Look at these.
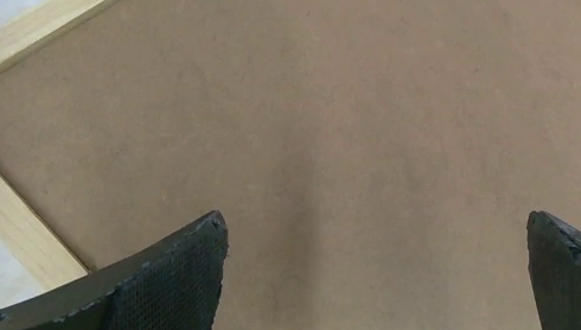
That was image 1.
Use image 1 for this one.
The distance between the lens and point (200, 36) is 26.7cm.
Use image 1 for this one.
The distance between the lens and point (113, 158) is 24.8cm.
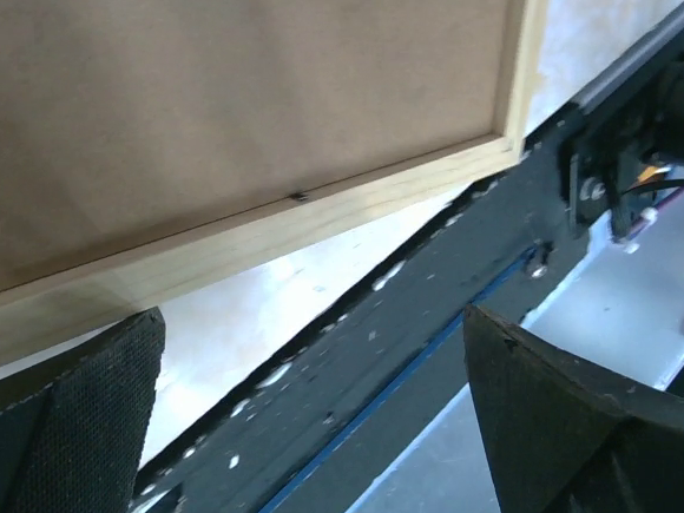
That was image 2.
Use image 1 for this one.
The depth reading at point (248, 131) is 25.8cm.
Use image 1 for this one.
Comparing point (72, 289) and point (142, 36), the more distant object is point (142, 36).
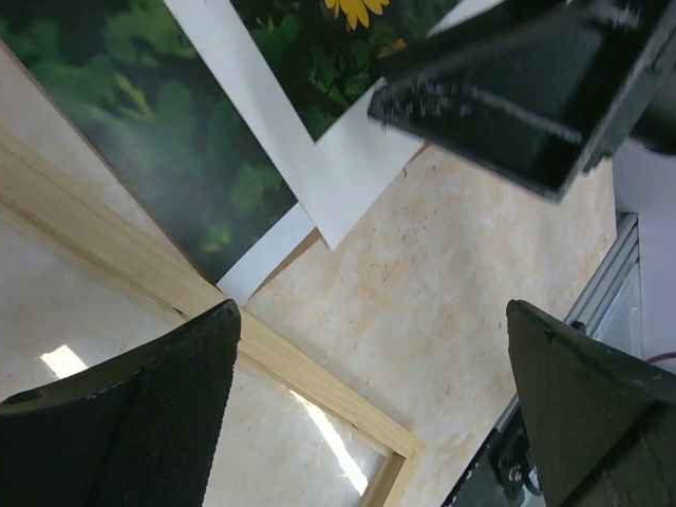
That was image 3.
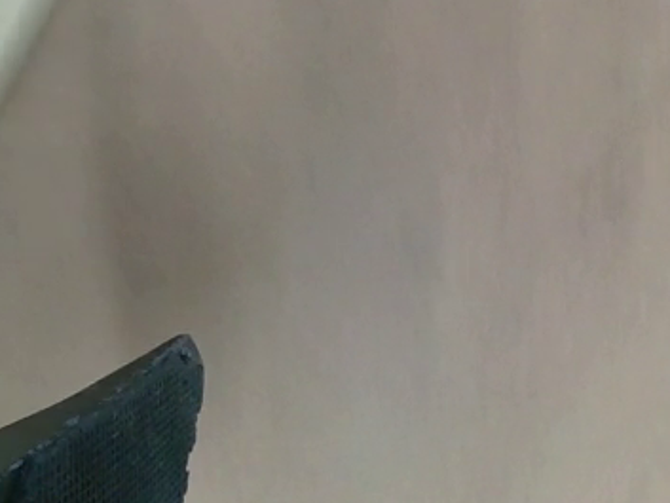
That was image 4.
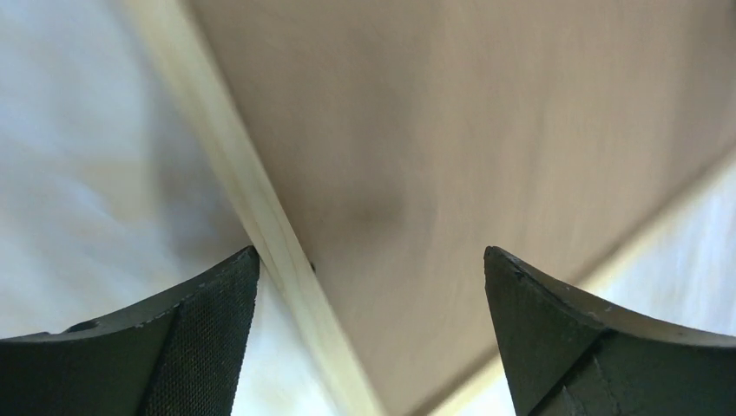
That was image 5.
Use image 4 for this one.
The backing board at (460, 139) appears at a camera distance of 24.4cm.
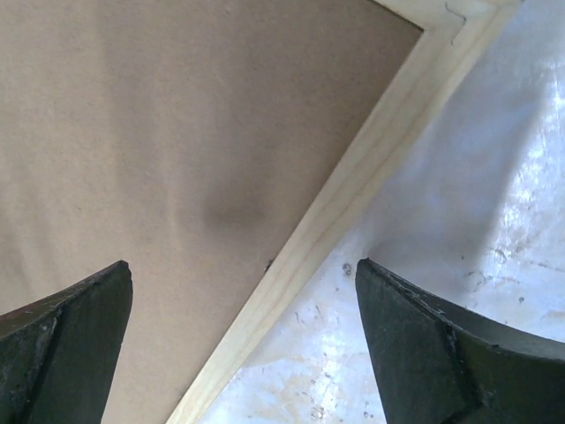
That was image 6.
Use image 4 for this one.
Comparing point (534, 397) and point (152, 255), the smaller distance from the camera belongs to point (152, 255).
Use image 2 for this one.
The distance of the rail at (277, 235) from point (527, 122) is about 14.8cm.
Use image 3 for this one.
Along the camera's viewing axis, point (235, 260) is 20.8cm out.
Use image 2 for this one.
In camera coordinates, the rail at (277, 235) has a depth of 16.5cm.
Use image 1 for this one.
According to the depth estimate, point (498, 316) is 24.9cm from the camera.
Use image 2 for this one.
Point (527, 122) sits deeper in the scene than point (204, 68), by 12.0cm.
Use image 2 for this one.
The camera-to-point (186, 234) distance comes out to 14.5cm.
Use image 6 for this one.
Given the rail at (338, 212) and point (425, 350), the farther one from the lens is the rail at (338, 212).
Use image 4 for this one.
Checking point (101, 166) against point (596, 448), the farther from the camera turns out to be point (596, 448).
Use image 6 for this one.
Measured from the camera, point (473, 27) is 11.0cm away.
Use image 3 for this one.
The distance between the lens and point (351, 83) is 23.8cm.
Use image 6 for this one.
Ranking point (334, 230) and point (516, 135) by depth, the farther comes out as point (334, 230).
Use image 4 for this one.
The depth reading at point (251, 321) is 22.8cm.
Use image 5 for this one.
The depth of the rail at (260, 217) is 15.0cm.
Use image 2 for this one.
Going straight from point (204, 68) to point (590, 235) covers 29.0cm.
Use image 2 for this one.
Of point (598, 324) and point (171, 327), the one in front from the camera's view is point (171, 327).
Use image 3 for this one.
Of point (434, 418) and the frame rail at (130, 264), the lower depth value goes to the frame rail at (130, 264).
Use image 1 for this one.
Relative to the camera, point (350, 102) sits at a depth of 26.7cm.
